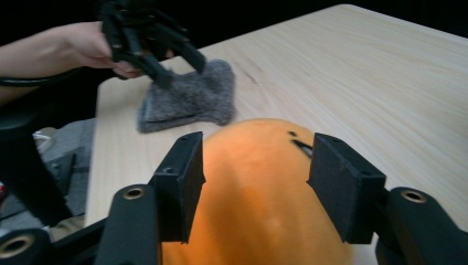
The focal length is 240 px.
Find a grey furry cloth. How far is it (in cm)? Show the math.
Pixel: (195, 101)
Edge pixels: (144, 100), (232, 91)
Span in the image = sqrt((232 - 144)**2 + (100 - 91)**2) = 88 px
True span ~ 13.1 cm
Depth = focal length * true span / span in the image = 240 * 13.1 / 88 = 35.7 cm
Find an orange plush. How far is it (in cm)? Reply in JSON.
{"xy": [248, 225], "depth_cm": 12.2}
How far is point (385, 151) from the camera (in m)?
0.254
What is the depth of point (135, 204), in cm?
6.1
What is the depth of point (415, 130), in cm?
26.7
